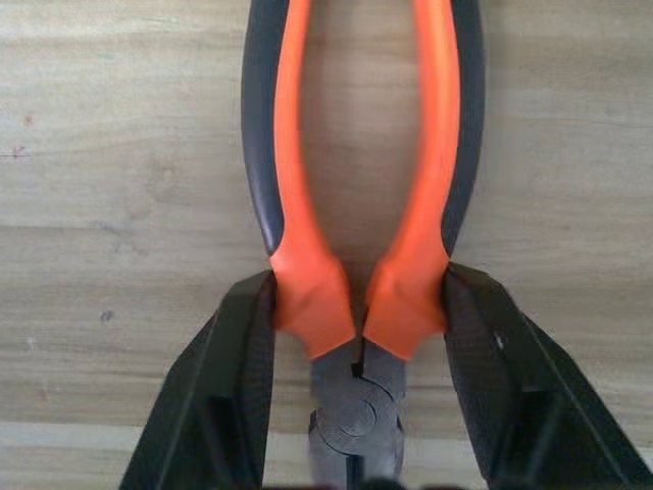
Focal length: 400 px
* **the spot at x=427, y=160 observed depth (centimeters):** 8.5
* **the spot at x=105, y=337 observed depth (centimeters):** 11.6
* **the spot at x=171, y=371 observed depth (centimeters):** 7.0
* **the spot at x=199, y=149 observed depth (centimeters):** 10.2
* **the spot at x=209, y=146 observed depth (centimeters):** 10.1
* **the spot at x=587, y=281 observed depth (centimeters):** 10.6
